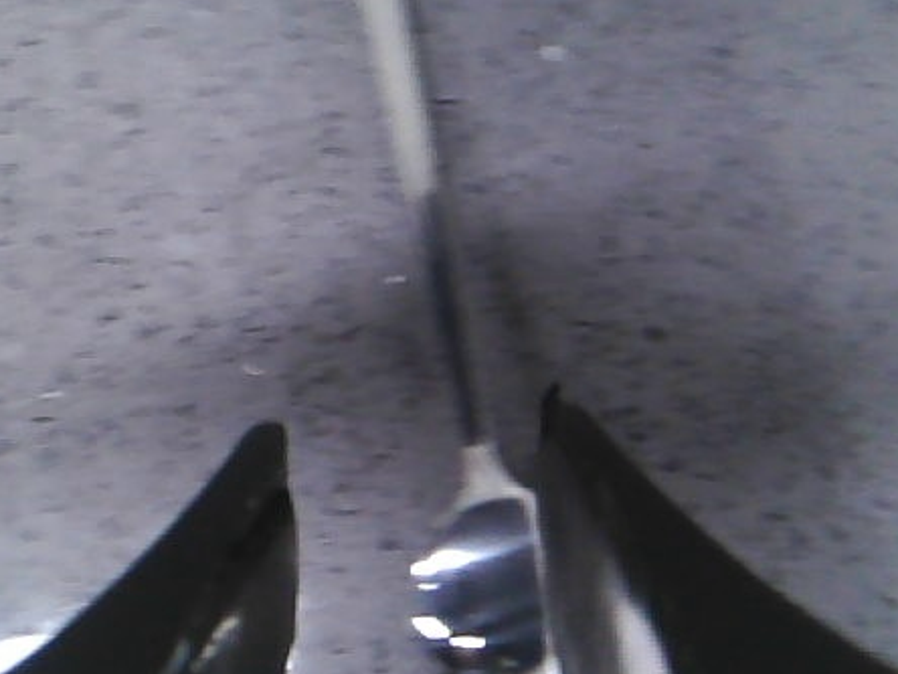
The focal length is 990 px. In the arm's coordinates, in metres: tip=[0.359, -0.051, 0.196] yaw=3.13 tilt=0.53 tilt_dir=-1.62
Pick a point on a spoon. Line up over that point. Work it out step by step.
Spoon: pixel (478, 583)
Spot straight below the gripper: (412, 447)
Gap right in the image ~ 0.012 m
Gap up in the image ~ -0.027 m
Image right, in the arm's axes = (cos(yaw), sin(yaw)) = (cos(3.13), sin(3.13)) = (-1.000, 0.012)
Image up, in the arm's axes = (-sin(yaw), cos(yaw)) = (-0.012, -1.000)
Move = gap right * image right + gap up * image up = 0.012 * (-1.000, 0.012) + (-0.027) * (-0.012, -1.000) = (-0.012, 0.027) m
New position = tip + move = (0.359, -0.051) + (-0.012, 0.027) = (0.347, -0.024) m
Length of the move = sqrt((-0.012)**2 + 0.027**2) = 0.030 m
Lined up before moving (within 0.02 m)? 0.030 >= 0.02, so no
